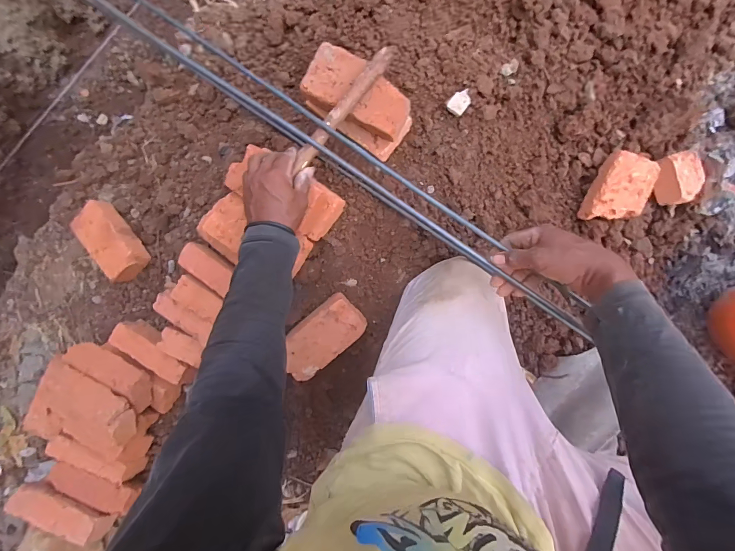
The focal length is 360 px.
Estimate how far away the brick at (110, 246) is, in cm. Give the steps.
Edges: (82, 207), (137, 275)
Real span: about 17.3 cm
Span in the image = sqrt((137 - 82)^2 + (275 - 207)^2) = 87 px
Distance from the camera = focal length * real span / span in the image = 360 * 17.3 / 87 = 71.6 cm
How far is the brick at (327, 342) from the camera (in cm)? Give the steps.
Edges: (287, 372), (360, 311)
Real span: about 17.3 cm
Span in the image = sqrt((360 - 287)^2 + (372 - 311)^2) = 95 px
Distance from the camera = focal length * real span / span in the image = 360 * 17.3 / 95 = 65.6 cm
